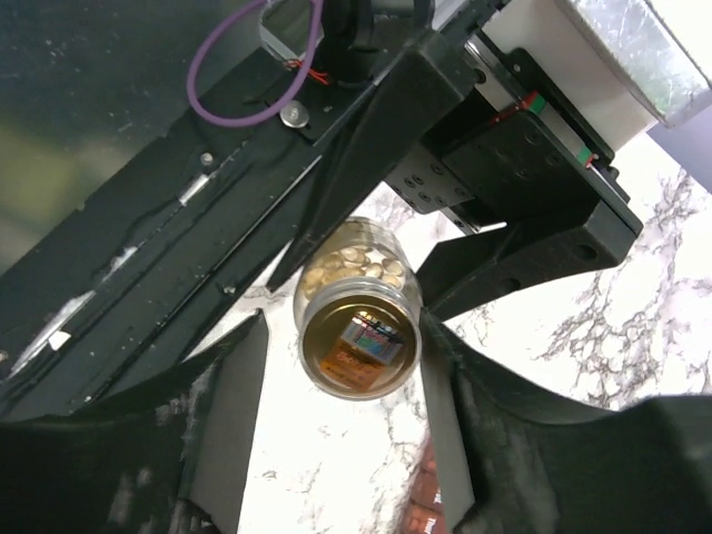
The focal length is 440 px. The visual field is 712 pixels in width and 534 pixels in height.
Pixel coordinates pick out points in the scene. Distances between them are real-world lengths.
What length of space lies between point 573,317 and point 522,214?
1.281 feet

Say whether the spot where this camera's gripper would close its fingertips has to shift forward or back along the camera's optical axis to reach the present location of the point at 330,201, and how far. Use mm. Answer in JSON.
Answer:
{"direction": "forward", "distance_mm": 19}

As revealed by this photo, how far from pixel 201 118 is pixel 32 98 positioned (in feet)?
0.479

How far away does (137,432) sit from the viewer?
6.4 cm

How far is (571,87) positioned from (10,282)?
42.7cm

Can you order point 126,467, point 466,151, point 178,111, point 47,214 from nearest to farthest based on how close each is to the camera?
point 126,467 → point 466,151 → point 47,214 → point 178,111

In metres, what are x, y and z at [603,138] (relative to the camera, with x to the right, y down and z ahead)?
(0.079, -0.042, 0.139)

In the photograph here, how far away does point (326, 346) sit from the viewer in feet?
0.456

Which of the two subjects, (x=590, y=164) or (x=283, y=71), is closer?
(x=590, y=164)

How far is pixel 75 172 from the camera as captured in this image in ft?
1.277

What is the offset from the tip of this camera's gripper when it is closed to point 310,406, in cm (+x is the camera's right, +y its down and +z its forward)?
(-3.9, 10.8, 25.8)

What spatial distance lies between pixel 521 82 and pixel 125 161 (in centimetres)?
38.0

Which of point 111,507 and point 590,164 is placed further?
point 590,164

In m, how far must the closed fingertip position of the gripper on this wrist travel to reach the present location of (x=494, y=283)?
0.065

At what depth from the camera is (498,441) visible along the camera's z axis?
0.213 ft

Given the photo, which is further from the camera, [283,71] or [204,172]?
[283,71]

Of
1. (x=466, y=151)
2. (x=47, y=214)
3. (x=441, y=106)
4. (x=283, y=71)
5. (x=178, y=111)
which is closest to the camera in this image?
(x=441, y=106)

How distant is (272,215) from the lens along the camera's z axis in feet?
1.425

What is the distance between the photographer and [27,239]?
36.9 cm

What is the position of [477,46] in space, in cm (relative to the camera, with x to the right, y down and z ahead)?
(3.6, -6.8, 13.3)

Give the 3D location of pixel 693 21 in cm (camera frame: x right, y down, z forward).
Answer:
(6.3, -4.6, 8.1)

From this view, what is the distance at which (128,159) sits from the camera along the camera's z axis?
40.4 cm

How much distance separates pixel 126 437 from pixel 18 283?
0.393 meters

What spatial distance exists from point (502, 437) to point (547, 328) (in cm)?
47.1

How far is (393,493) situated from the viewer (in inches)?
16.21

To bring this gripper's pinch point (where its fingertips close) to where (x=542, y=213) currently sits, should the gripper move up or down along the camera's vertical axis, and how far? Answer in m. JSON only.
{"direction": "up", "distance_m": 0.040}

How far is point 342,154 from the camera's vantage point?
16.3 centimetres
